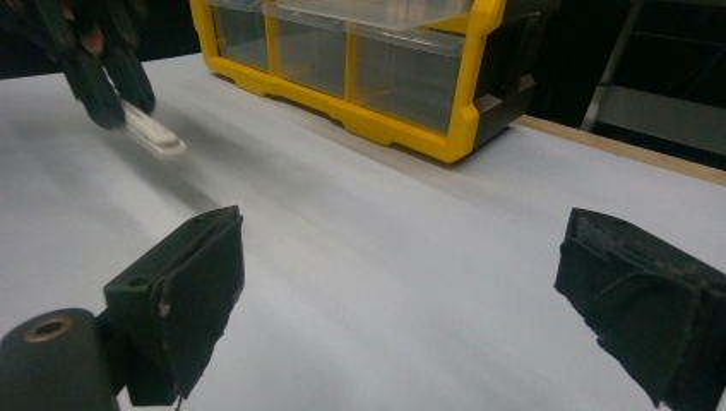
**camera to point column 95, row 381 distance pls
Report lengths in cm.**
Roughly 5.0 cm.

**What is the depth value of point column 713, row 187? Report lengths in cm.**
Roughly 32.0 cm.

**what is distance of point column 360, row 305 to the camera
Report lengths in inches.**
Roughly 7.8 in.

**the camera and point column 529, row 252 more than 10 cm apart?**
Yes.

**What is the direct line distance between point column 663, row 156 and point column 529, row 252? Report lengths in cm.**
Roughly 24.9 cm.

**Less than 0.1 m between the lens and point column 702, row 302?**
Yes.

